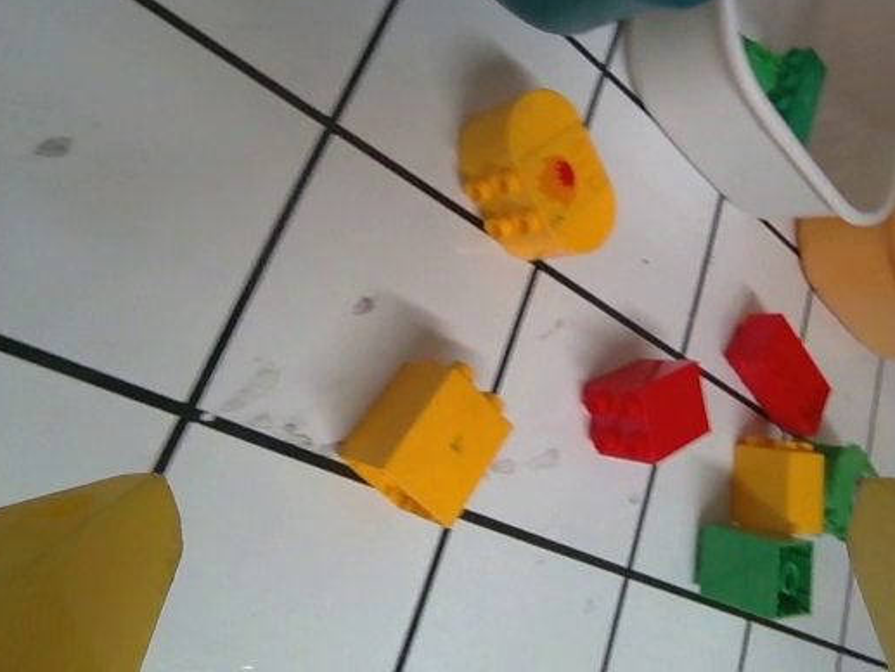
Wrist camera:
Input: If a laser pointer held at the yellow brick located at (424,439) put its dot on the green brick located at (753,568), in which direction across the image was it shining, right or left?
Options: right | left
Output: right
Input: An arrow drawn on the photo from the green brick located at (753,568) to the yellow brick located at (424,439) points which way horizontally, right or left?
Options: right | left
Output: left
Input: Taking the top-left corner as the origin, which would have the maximum y pixel coordinate, the green brick located at (753,568) or the yellow brick located at (424,439)?
Options: the green brick | the yellow brick
Output: the green brick
